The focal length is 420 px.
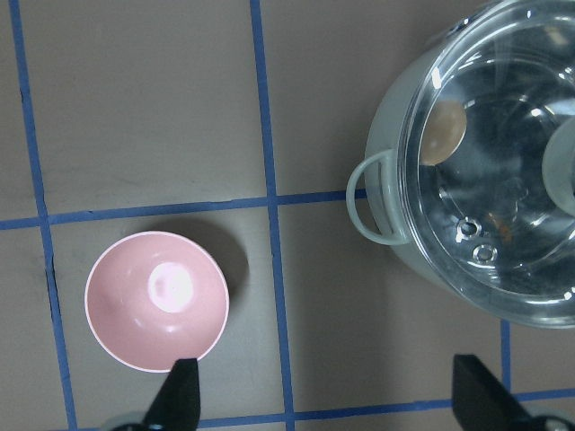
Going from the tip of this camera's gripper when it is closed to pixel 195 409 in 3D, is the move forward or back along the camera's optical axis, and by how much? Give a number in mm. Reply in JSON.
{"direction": "back", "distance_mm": 20}

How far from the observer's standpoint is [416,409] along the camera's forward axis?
1.491 feet

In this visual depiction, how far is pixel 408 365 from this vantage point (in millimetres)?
450

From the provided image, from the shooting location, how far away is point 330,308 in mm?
443

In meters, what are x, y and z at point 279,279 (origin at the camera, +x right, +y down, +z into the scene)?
(-0.012, 0.069, 0.440)

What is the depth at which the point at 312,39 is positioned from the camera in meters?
0.42

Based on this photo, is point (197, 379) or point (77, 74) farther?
point (77, 74)

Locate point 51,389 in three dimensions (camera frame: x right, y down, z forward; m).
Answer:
(-0.262, 0.191, 0.451)

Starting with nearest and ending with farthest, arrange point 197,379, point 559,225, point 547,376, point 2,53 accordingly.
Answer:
point 197,379 < point 559,225 < point 2,53 < point 547,376

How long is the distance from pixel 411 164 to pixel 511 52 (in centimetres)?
15.1

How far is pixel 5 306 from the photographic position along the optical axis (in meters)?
0.44

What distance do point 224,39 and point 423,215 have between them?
10.42 inches

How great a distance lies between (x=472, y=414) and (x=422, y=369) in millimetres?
348

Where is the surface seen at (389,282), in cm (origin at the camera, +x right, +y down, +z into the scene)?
(10.4, 7.2, 44.1)

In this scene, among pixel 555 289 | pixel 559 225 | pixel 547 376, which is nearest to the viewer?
pixel 555 289

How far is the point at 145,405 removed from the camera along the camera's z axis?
0.45m

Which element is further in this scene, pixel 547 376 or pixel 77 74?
pixel 547 376

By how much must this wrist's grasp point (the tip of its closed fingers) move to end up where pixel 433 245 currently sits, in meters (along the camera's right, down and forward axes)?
(0.091, -0.036, 0.142)

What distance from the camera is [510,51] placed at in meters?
0.35

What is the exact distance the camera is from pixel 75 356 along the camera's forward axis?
448 mm

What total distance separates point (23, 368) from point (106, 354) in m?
0.09

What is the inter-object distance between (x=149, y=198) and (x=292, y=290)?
0.18 meters

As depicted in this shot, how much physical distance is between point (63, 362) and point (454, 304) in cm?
42.5

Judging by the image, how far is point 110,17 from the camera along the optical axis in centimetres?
41.3

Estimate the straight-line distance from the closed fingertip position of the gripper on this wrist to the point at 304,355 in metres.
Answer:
0.30

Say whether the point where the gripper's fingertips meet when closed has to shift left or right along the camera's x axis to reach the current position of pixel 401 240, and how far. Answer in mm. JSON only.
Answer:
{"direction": "right", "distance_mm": 70}

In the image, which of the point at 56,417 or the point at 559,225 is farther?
the point at 56,417
